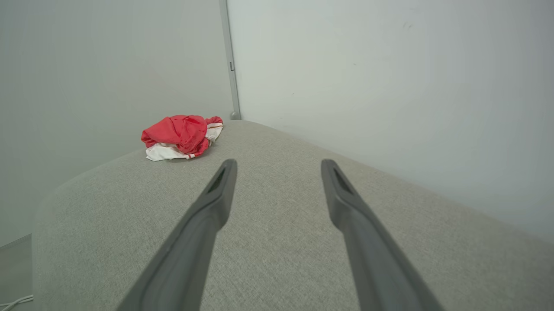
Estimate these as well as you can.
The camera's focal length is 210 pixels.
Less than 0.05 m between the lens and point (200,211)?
no
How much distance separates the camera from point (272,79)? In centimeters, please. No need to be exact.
79
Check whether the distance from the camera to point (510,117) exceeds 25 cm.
yes
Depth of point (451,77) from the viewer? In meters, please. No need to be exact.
0.42
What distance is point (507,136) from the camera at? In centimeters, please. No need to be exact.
38
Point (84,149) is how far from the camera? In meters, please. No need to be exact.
0.64
